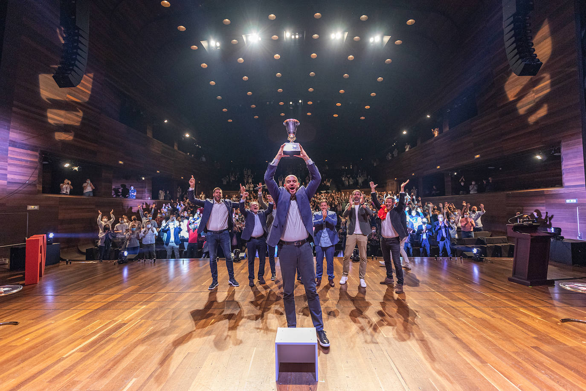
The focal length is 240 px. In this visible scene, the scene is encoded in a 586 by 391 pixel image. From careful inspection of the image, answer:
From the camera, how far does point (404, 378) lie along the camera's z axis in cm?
178

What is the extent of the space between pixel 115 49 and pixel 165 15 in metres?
2.47

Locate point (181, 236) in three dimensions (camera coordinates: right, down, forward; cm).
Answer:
(-315, 117, 691)

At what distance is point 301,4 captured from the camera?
6496mm

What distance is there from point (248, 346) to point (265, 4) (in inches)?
306

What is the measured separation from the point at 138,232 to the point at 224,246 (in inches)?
149

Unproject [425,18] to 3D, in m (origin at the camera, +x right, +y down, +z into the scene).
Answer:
(3.81, -5.09, 7.01)

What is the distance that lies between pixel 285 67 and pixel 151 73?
208 inches

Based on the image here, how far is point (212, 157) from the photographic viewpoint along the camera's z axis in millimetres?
16469

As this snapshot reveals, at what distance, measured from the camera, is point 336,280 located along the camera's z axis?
4430 mm

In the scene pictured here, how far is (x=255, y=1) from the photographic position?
6348mm

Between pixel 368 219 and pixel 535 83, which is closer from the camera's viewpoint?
pixel 368 219

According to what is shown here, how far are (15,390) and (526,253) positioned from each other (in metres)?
6.14

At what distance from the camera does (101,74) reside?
7.76m

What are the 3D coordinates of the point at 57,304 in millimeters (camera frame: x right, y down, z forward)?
(-3260, 1514, 3369)

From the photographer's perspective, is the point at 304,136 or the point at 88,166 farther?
the point at 304,136

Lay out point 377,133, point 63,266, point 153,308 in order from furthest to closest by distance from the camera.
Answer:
point 377,133, point 63,266, point 153,308

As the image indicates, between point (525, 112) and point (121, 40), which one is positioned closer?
point (525, 112)

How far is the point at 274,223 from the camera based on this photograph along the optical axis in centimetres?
232

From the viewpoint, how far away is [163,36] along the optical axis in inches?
306

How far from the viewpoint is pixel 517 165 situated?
7.85 metres

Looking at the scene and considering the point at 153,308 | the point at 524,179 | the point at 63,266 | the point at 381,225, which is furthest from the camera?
the point at 524,179

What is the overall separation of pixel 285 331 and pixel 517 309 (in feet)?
9.95
